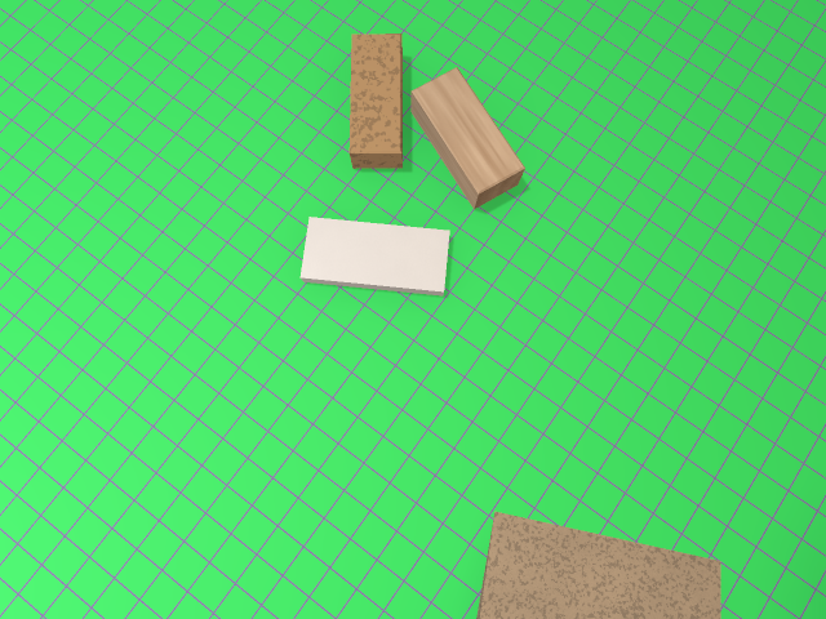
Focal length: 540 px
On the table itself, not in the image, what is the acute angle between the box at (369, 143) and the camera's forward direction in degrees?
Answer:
0 degrees
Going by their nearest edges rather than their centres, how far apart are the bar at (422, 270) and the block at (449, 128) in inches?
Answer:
0.7 inches
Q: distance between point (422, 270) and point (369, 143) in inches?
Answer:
2.5 inches
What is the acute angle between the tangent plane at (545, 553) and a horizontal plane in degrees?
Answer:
10 degrees
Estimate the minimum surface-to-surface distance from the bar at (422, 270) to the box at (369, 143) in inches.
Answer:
1.2 inches
